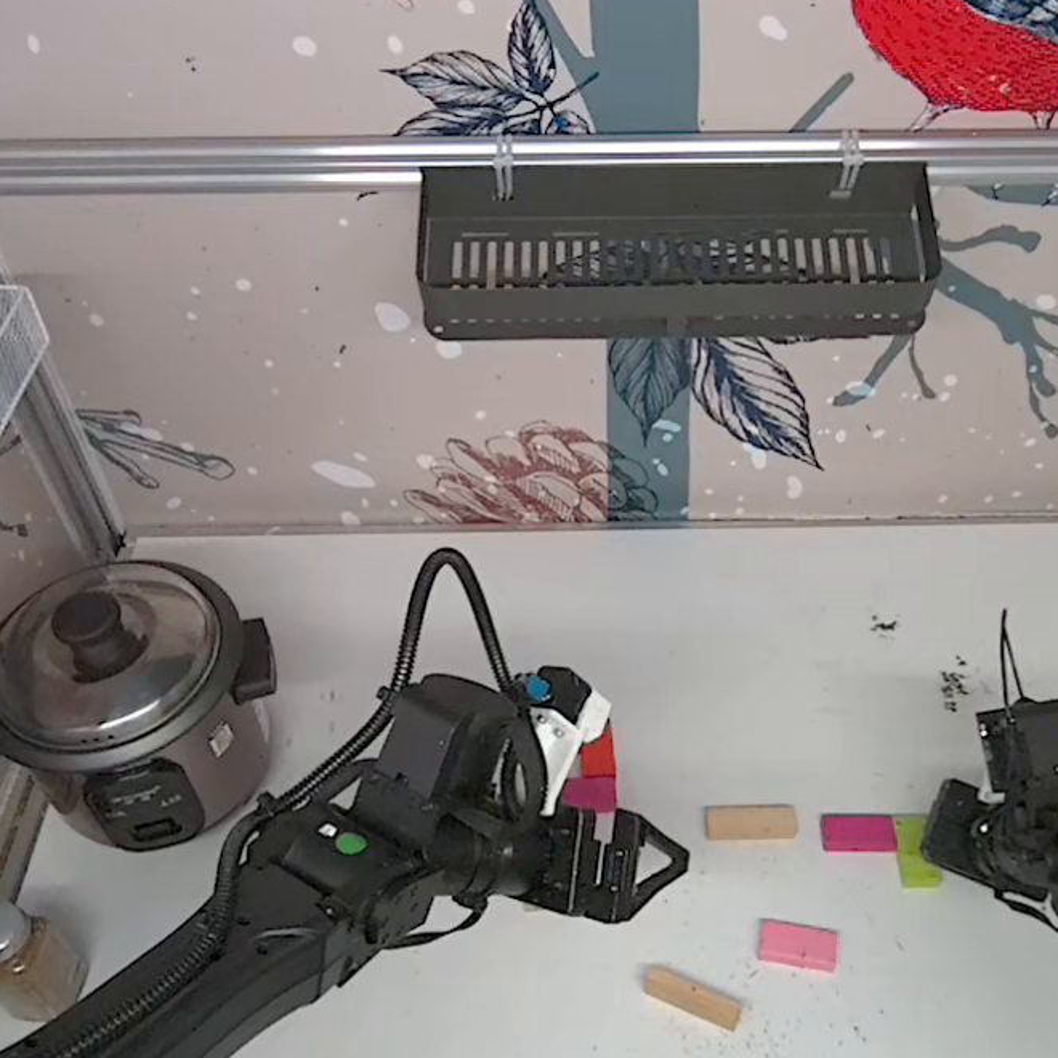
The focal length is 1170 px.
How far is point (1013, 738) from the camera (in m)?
0.803
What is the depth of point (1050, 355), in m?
1.128
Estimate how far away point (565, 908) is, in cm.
69.6
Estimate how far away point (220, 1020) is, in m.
0.625
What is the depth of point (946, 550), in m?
1.273
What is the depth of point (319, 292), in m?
1.076
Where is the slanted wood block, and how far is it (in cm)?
(669, 988), 90.6 cm
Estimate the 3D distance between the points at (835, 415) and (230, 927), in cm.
84.7
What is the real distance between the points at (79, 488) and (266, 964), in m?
0.835
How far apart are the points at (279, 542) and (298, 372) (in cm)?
21.7
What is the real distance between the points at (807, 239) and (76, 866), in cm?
80.3
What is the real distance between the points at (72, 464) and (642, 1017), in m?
0.789
